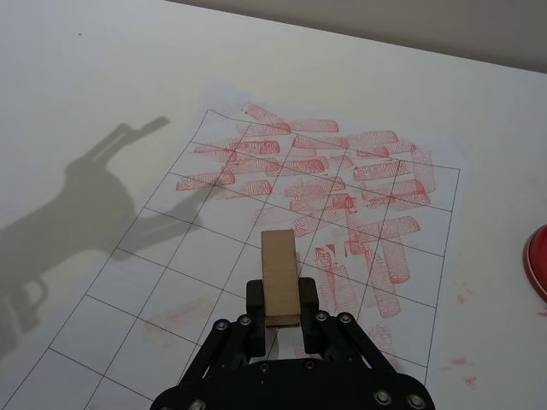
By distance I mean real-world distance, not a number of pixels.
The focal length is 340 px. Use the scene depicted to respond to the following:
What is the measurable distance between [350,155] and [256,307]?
4.90 inches

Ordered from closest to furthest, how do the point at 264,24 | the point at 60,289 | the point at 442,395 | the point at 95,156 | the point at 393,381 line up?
the point at 393,381, the point at 442,395, the point at 60,289, the point at 95,156, the point at 264,24

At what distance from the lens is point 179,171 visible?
234 millimetres

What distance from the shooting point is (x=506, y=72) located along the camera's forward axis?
26.1 cm

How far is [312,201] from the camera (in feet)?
0.700

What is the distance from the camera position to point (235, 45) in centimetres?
29.2

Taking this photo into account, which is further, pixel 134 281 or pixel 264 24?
pixel 264 24

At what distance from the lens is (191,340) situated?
0.180 meters

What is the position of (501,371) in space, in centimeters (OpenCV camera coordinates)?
(11.4, 8.4, 16.8)

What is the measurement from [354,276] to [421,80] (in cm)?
16.7

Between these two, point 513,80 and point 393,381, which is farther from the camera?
point 513,80

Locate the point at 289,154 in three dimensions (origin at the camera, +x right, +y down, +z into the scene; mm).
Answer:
(10, -35, 231)

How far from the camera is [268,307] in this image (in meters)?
0.161

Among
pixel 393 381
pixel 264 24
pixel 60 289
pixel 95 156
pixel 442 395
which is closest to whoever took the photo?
pixel 393 381

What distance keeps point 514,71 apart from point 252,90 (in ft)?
0.678

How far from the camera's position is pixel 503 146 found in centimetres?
22.6

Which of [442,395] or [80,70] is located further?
[80,70]

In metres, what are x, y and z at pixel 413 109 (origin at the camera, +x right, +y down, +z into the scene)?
(0.101, -0.070, 0.244)

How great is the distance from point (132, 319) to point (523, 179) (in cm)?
25.5

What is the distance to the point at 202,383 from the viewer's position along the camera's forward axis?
0.339 feet

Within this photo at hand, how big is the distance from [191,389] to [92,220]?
16.1 centimetres

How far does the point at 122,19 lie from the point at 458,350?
1.267 feet

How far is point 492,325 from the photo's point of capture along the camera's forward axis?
17.7 centimetres
